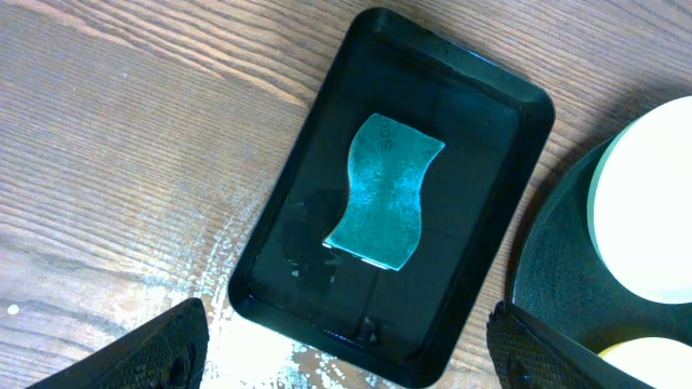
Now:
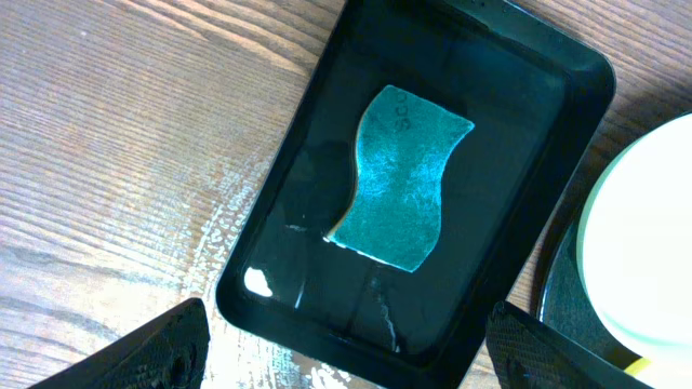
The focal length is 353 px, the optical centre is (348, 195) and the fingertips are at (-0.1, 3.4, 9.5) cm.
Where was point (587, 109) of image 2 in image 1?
[536, 132]
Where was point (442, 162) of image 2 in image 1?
[420, 176]
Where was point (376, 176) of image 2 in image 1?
[365, 187]
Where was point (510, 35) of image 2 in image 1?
[470, 74]
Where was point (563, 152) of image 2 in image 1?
[520, 167]
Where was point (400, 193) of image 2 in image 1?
[385, 201]
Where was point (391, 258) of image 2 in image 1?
[380, 257]
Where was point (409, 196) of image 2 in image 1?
[393, 203]
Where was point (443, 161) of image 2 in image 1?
[421, 175]
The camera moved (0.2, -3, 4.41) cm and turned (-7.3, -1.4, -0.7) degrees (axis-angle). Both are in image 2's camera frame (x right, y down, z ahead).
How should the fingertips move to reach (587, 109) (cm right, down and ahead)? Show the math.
In image 1: (536, 132)
Lens distortion: small
Corrected for the turn = (536, 132) rotated by (7.3, 1.4, 0.7) degrees = (554, 86)
Shift in x = 554 - 587 = -33 px
Pixels from centre = 554 - 348 = 206 px
Depth = (focal length * move right - pixels from centre * move ahead) / shift = (353 * 0.2 - 206 * 4.41) / (-33) = (70.6 - 908.46) / (-33) = -837.86 / (-33) = 25.4 cm
Right of the camera ≈ 17.5 cm
Down from the camera ≈ -6.2 cm
Offset = (right, down, depth) - fingertips = (17.5, -6.2, 25.4) - (-0.1, 3.4, 9.5) = (17.6, -9.6, 15.9) cm
Would closing now pinch that exact spot? no
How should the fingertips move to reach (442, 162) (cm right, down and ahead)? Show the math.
In image 1: (420, 176)
Lens distortion: small
Corrected for the turn = (420, 176) rotated by (7.3, 1.4, 0.7) degrees = (431, 131)
Shift in y = 131 - 162 = -31 px
Pixels from centre = 131 - 195 = -64 px
Depth = (focal length * move down - pixels from centre * move ahead) / shift = (353 * (-3) - (-64) * 4.41) / (-31) = (-1059 - (-282.24)) / (-31) = -776.76 / (-31) = 25.1 cm
Right of the camera = (x - centre x) * depth / focal length = (442 - 348) * 25.1 / 353 = 6.7 cm
Down from the camera = (y - centre y) * depth / focal length = (162 - 195) * 25.1 / 353 = -2.3 cm
Offset = (right, down, depth) - fingertips = (6.7, -2.3, 25.1) - (-0.1, 3.4, 9.5) = (6.8, -5.7, 15.6) cm
Would closing now pinch that exact spot? no
